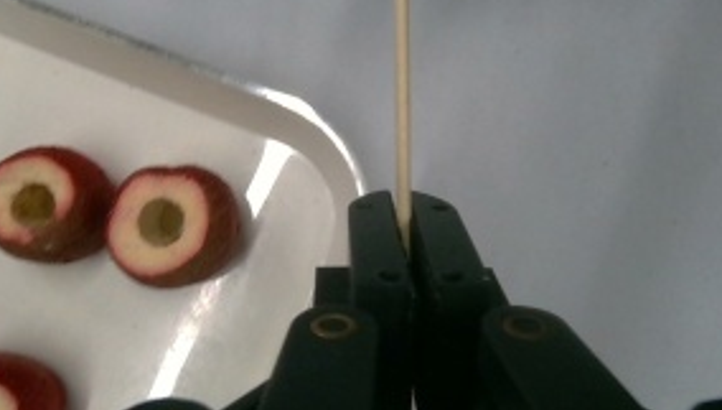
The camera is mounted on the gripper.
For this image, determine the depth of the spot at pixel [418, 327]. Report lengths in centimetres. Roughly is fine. 8 centimetres
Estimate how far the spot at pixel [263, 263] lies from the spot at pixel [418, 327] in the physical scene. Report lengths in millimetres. 69 millimetres
